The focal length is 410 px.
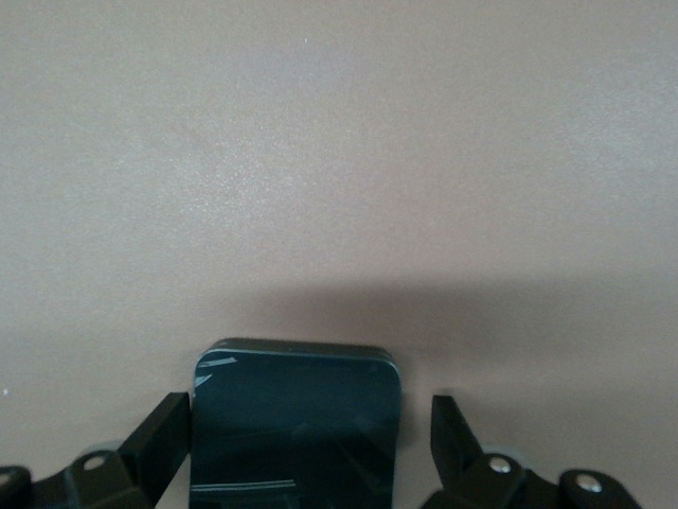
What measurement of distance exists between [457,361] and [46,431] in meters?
0.16

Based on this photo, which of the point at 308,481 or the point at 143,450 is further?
the point at 308,481

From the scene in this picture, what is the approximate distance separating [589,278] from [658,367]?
4.4cm

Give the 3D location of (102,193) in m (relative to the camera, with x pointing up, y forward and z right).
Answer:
(0.024, 0.155, -0.091)

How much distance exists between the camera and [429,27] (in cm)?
15.5

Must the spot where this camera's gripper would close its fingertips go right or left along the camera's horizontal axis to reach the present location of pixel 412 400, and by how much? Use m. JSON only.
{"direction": "right", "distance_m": 0.038}

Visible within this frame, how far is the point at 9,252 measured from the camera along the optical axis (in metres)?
0.15

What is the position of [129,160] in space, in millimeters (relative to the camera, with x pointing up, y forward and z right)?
(36, 155, -81)

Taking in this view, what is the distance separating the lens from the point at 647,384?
15.8 centimetres

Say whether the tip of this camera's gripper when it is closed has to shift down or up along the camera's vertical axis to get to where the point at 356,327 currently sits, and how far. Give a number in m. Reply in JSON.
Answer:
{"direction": "up", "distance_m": 0.033}

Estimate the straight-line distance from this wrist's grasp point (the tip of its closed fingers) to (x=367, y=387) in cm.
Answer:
3.1

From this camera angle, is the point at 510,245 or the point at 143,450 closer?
the point at 143,450

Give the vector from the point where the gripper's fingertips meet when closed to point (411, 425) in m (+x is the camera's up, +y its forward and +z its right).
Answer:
(-0.006, -0.006, 0.038)

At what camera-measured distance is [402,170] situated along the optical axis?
156 millimetres

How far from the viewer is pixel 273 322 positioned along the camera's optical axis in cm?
15.7

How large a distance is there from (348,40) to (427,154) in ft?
0.17

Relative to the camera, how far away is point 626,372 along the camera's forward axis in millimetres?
158

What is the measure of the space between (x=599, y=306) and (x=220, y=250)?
147 mm

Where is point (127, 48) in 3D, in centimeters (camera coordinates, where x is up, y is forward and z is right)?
(7.9, 15.4, -8.1)

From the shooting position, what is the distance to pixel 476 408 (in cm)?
15.8

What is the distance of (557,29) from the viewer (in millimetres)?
155

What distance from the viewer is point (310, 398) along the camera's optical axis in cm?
14.2

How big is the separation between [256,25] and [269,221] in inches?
2.93

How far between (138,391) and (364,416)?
0.09m
